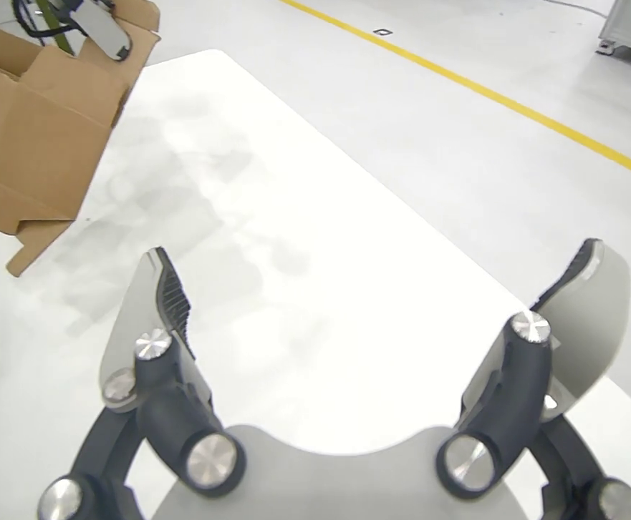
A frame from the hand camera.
### The spot at 489,37 vs the spot at 103,342: is the first one nearer the camera? Reply YES or NO.
NO.

### How far from the camera would you say the spot at 84,218 is?
In camera coordinates, the spot at 84,218 has a depth of 43.4 cm.

### Calculate the distance from the spot at 493,57 to the spot at 60,411.
Taking depth into account, the spot at 493,57 and the spot at 60,411 are 256.7 cm apart.

### Say the depth of the spot at 60,411.
The distance between the lens and the spot at 60,411 is 30.9 cm.

### What's the length of the vector from the spot at 266,217 to the spot at 453,144?
distance from the spot at 266,217 to the spot at 453,144 is roughly 133.3 cm

